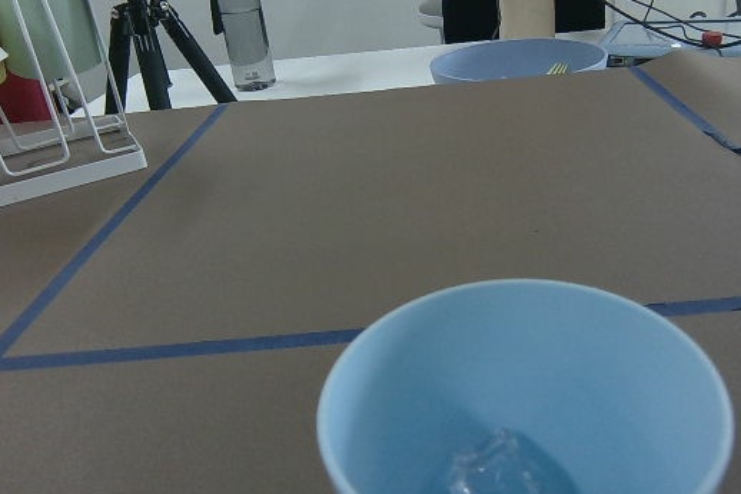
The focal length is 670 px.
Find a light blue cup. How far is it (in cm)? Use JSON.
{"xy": [570, 365], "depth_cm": 15.8}
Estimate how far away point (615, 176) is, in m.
0.421
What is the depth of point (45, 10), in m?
0.475
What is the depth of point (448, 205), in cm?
40.5
